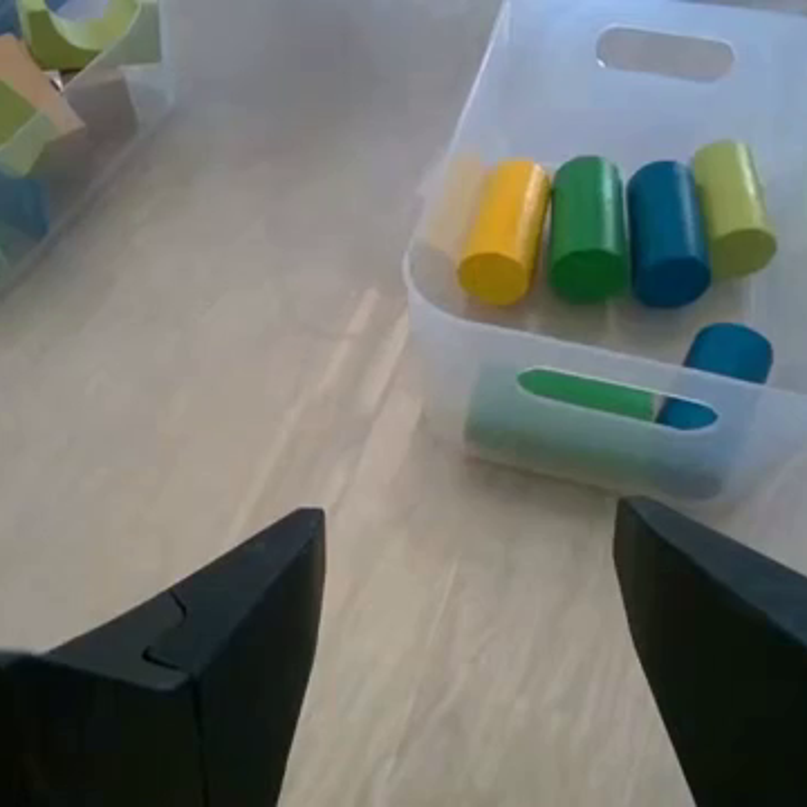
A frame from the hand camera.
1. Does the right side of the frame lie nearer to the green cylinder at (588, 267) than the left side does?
Yes.
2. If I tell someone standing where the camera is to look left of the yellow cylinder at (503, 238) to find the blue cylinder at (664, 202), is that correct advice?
No.
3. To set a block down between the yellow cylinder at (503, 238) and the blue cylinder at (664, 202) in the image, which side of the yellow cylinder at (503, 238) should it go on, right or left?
Right.
